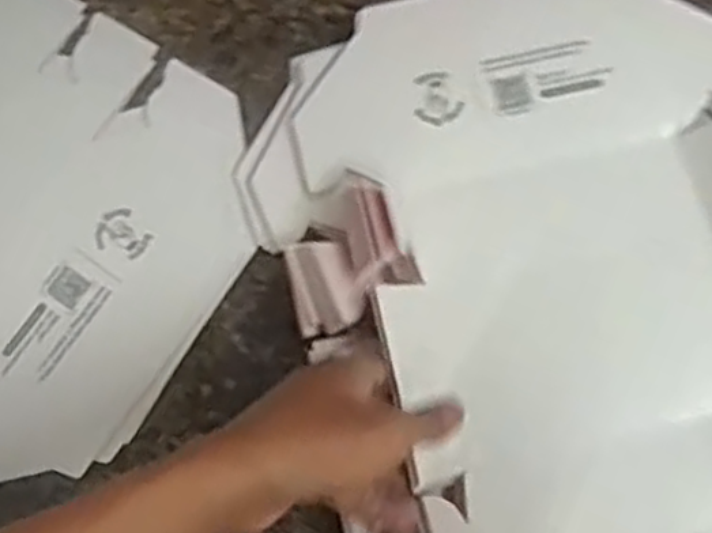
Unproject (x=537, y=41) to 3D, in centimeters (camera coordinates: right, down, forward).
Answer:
(11.2, -14.2, 64.2)

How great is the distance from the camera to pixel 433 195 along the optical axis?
62.1cm

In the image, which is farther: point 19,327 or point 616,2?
point 616,2

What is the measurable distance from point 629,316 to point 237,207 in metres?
0.240

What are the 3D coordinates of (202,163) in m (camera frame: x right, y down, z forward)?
(-0.096, -0.064, 0.618)

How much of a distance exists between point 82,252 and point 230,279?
0.306 ft

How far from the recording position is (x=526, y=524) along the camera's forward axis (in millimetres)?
580

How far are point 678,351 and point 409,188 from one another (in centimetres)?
18.1

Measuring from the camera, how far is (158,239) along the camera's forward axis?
0.605m

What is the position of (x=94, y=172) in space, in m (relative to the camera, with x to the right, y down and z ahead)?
(-0.163, -0.059, 0.609)

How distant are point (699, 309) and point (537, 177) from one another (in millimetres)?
119

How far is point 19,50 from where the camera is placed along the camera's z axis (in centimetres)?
62.3

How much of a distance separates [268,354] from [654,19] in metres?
0.316

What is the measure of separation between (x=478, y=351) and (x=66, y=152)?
0.279m

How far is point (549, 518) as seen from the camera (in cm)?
58.4

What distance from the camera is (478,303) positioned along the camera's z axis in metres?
0.607

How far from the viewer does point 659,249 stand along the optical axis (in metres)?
0.631

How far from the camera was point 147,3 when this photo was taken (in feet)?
2.120

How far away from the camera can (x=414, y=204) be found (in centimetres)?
61.8
